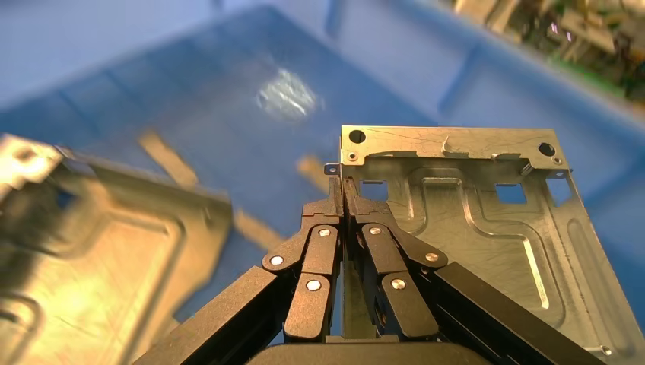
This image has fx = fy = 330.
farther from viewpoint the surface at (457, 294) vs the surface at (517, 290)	the surface at (517, 290)
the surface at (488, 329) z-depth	3.2 inches
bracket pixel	(486, 228)
